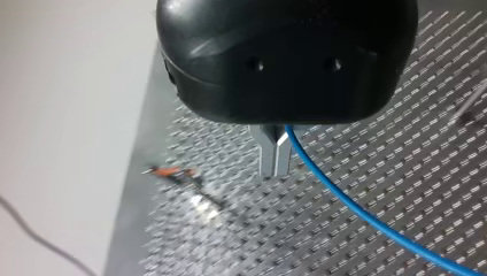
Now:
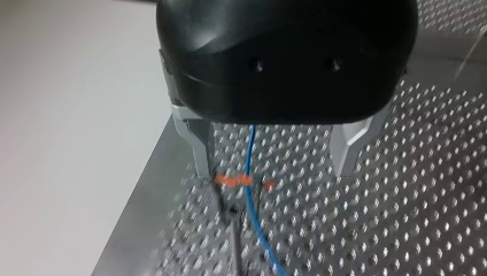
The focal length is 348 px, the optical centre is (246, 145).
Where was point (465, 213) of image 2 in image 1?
[395, 137]
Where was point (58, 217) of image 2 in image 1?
[78, 182]
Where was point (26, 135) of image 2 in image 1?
[39, 117]
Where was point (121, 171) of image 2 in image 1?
[116, 139]
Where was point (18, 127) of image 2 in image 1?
[31, 110]
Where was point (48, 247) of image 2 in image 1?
[77, 206]
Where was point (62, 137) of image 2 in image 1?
[66, 115]
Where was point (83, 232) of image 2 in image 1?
[98, 191]
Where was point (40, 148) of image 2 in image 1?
[52, 127]
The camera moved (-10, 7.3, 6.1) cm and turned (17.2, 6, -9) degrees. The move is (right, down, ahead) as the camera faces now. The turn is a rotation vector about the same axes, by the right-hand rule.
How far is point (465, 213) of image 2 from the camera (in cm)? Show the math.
In image 1: (395, 137)
Lens distortion: small
With the camera's turn undone = (395, 137) rotated by (-17.2, -6, 9) degrees = (351, 263)
Disparity in x = 351 - 465 = -114 px
Pixels from centre = 351 - 246 = 105 px
Depth = (focal length · move right - pixels from centre · move ahead) / disparity = (348 · (-10) - 105 · 6.1) / (-114) = (-3480 - 640.5) / (-114) = -4120.5 / (-114) = 36.1 cm
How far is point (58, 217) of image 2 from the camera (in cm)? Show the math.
In image 1: (78, 182)
Lens distortion: small
With the camera's turn undone = (78, 182) rotated by (-17.2, -6, 9) degrees = (3, 265)
Disparity in x = 3 - 58 = -55 px
Pixels from centre = 3 - 246 = -243 px
Depth = (focal length · move right - pixels from centre · move ahead) / disparity = (348 · (-10) - (-243) · 6.1) / (-55) = (-3480 - (-1482.3)) / (-55) = -1997.7 / (-55) = 36.3 cm
